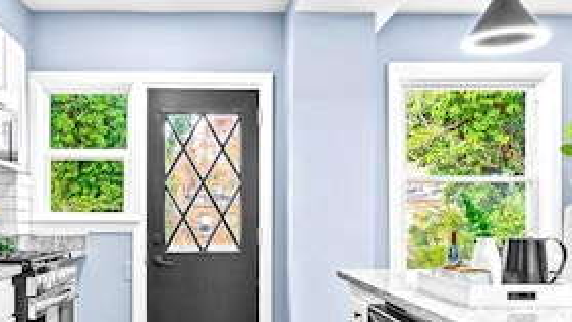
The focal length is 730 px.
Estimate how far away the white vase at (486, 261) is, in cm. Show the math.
Edge pixels: (492, 237), (492, 284)
True size ≈ 12.3 cm
Apparent size = 284 − 237 = 47 px
Distance from the camera = focal length × true size ÷ apparent size = 730 × 12.3 ÷ 47 = 191.0 cm
